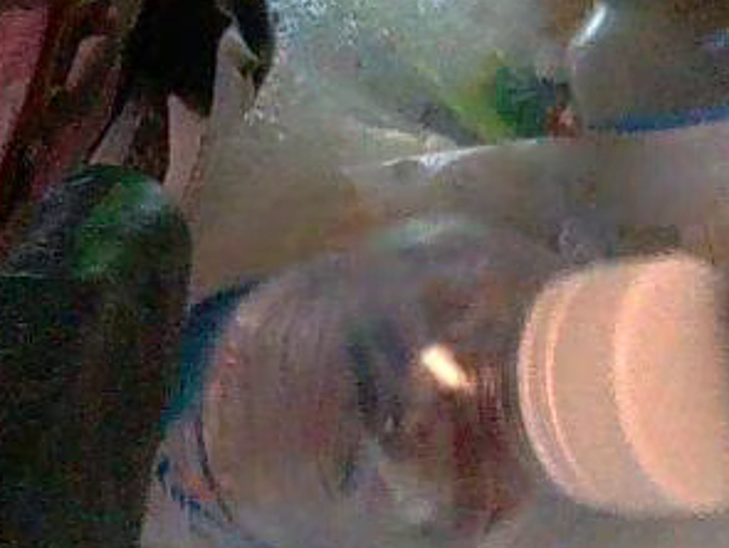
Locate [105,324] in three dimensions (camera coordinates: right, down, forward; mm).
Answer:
(-19, 4, 76)

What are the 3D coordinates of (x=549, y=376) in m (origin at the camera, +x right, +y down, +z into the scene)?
(0.020, 0.011, 0.108)

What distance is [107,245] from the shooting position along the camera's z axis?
8.4 centimetres

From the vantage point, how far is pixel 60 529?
0.069 meters

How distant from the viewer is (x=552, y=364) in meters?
0.108

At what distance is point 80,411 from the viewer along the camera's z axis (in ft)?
0.231

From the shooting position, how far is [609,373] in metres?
0.101

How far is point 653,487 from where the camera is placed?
0.101 m

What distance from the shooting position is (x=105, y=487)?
76 mm

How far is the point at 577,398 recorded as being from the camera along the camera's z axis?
105mm

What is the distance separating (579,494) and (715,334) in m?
0.022

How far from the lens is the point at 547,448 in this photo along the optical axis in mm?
109

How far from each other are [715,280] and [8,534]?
2.99 inches

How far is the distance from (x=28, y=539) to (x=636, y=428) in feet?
0.196

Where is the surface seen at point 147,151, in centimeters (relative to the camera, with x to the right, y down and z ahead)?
(-5.8, -3.3, 27.1)
